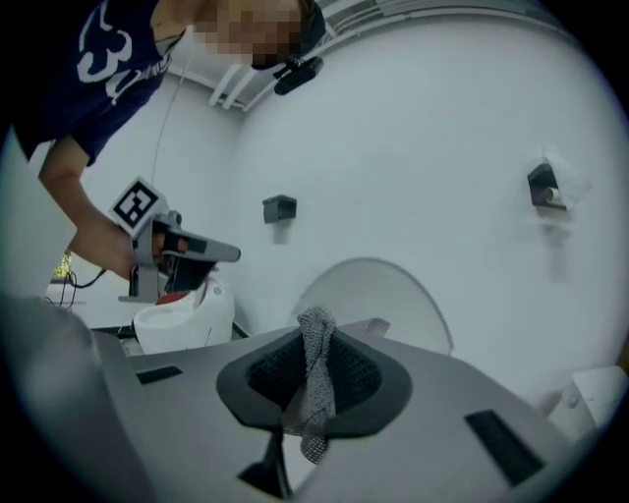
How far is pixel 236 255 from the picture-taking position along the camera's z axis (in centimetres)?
21.2

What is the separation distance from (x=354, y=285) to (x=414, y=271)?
330 millimetres

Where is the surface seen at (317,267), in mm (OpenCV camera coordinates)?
(0, 78, 688)

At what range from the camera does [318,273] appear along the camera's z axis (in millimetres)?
683

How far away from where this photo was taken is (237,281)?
119.1cm

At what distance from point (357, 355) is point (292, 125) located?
1.29 m

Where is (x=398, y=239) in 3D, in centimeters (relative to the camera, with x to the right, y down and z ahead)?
(28.6, -4.2, 49.1)

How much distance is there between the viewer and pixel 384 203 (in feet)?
1.72

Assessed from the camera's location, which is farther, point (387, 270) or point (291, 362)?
point (387, 270)

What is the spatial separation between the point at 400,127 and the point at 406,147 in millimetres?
118

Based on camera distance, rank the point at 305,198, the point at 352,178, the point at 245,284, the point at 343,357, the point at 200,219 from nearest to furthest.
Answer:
1. the point at 343,357
2. the point at 352,178
3. the point at 305,198
4. the point at 245,284
5. the point at 200,219

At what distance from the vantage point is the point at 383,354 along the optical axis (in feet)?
0.21

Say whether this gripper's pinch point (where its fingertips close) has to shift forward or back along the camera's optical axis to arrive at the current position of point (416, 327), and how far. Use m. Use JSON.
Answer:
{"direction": "forward", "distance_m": 0.070}

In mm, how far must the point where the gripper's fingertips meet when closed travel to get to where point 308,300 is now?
208

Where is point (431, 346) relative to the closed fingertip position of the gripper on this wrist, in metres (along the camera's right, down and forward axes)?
(0.163, 0.078, 0.047)

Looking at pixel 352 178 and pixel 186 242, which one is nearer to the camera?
pixel 186 242

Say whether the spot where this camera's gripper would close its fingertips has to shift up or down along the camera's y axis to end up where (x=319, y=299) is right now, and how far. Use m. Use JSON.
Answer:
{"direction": "down", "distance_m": 0.044}

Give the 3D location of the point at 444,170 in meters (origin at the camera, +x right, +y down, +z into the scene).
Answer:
(0.446, -0.283, 0.391)

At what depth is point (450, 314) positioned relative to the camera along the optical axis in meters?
0.37

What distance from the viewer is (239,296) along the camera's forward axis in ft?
3.81

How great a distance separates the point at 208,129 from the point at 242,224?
1512mm

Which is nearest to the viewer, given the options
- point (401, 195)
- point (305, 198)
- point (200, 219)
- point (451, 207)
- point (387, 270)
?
point (387, 270)

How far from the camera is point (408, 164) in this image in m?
0.47

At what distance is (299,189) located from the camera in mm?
796

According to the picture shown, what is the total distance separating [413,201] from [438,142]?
0.27 metres

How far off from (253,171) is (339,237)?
1.05 meters

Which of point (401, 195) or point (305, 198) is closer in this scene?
point (401, 195)
